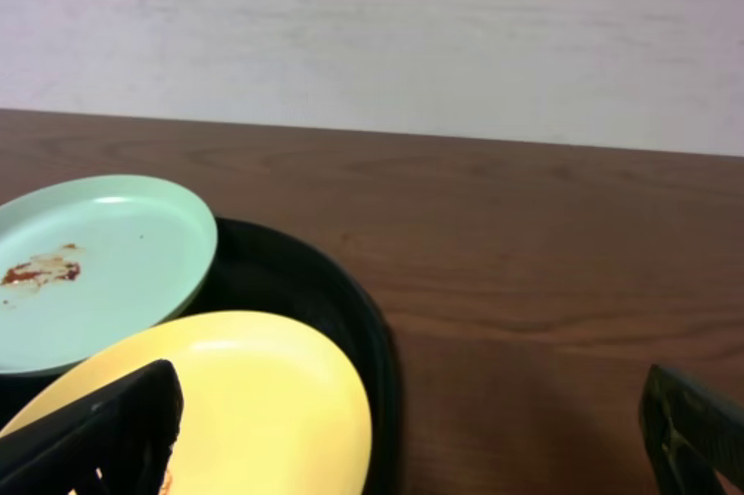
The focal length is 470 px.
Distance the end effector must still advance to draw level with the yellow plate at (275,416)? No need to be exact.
Around 12 cm
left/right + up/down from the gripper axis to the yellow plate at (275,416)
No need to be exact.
7 cm left, then 13 cm down
